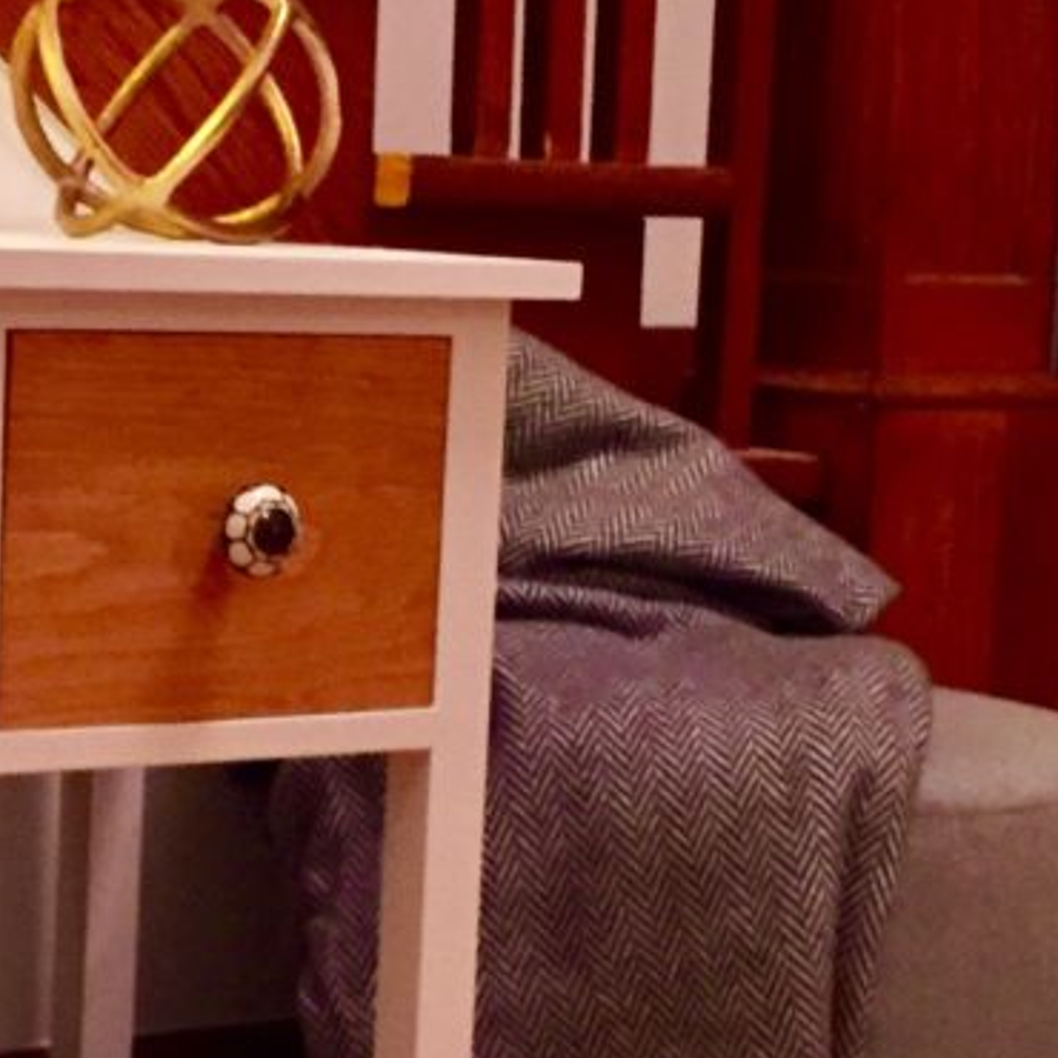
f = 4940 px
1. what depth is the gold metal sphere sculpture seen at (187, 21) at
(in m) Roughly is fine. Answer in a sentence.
From the viewpoint of this photo, the gold metal sphere sculpture seen at (187, 21) is 2.2 m away.
